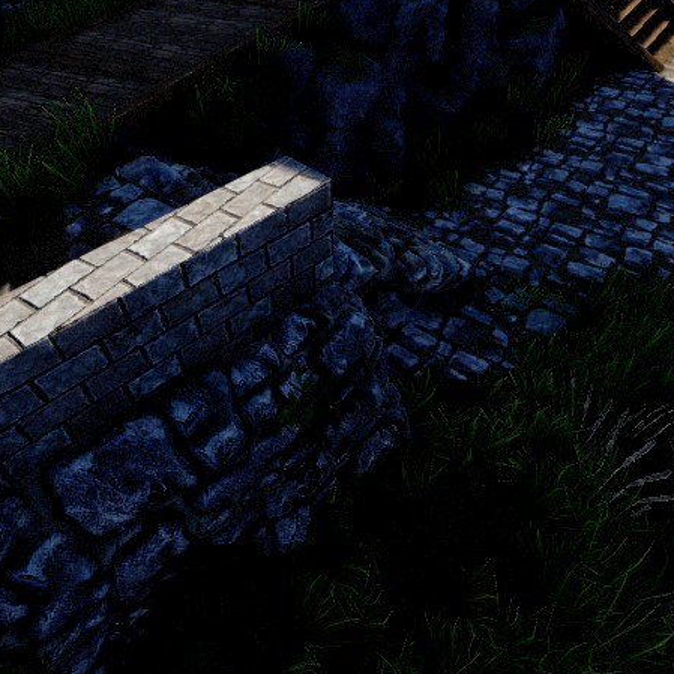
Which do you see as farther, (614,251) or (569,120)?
(569,120)

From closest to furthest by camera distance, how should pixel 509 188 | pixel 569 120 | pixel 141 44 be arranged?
pixel 141 44 → pixel 509 188 → pixel 569 120

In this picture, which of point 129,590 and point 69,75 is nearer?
point 129,590

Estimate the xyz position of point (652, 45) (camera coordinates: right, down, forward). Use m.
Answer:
(6.60, -6.20, 10.96)

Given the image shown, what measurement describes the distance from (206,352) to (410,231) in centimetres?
395

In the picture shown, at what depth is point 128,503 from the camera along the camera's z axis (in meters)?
2.58

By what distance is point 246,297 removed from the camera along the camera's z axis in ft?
9.43

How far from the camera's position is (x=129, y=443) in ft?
8.53

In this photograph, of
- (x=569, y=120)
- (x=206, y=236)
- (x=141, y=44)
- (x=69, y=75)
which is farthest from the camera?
(x=569, y=120)

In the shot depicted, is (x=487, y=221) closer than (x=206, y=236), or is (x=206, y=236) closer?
(x=206, y=236)

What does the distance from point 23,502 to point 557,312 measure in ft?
17.9

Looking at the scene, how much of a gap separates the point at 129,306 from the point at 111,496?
3.53 feet

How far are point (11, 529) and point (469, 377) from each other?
13.7ft

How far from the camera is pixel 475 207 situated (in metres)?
7.10

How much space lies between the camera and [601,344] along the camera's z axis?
519 centimetres

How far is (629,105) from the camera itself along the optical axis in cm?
907

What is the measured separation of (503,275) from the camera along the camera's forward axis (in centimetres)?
616

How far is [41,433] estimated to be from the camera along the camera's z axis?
2.30 m

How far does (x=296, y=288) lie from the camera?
125 inches

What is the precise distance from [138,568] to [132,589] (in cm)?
16

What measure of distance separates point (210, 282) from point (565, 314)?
451 centimetres

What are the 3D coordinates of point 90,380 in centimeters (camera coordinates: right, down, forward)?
(-127, 22, 235)

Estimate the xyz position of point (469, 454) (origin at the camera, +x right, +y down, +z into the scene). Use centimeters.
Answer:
(108, 98, 421)
